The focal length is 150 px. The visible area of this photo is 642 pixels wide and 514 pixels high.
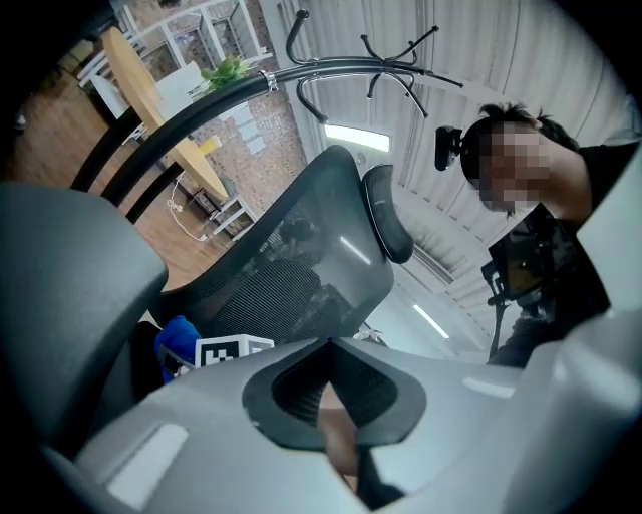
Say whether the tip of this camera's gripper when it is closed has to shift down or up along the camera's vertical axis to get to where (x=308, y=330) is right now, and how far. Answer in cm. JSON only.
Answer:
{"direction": "down", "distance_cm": 11.3}

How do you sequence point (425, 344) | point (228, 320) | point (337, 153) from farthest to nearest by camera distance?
point (425, 344) > point (337, 153) > point (228, 320)

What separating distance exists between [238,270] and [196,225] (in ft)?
8.036

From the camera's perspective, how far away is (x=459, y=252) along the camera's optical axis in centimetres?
203.4

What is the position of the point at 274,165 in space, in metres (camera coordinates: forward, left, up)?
(2.710, 1.027, 1.918)

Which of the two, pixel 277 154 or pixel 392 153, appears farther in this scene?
pixel 277 154

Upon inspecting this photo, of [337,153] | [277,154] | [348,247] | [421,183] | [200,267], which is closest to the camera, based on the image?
[337,153]

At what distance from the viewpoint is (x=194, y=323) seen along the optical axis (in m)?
0.182

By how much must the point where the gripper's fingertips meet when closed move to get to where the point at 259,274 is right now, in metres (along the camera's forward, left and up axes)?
(0.123, 0.114, 0.028)

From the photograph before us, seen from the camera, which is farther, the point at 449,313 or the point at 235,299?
the point at 449,313

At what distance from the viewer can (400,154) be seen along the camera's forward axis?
6.107 ft

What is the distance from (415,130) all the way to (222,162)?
3.023 meters

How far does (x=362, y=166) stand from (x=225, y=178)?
8.182ft

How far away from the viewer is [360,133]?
1537 millimetres

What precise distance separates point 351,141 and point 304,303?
227.4 centimetres

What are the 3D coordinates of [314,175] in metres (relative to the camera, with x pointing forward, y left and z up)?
(0.262, 0.019, 0.158)

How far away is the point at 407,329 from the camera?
3806mm

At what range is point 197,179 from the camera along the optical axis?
32.7 centimetres

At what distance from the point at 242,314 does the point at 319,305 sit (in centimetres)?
16.9

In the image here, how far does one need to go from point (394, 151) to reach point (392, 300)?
382.3 cm

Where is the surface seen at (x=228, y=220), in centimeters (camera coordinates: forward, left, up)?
(239.3, 172.6, 69.2)

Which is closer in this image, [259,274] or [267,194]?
[259,274]

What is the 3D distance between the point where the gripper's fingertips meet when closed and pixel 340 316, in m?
0.300

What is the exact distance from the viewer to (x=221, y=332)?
0.674ft

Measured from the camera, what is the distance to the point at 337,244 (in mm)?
336

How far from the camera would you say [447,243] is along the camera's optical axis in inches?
85.38

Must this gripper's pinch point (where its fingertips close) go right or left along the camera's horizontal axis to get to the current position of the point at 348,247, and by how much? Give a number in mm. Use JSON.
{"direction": "right", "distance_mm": 49}
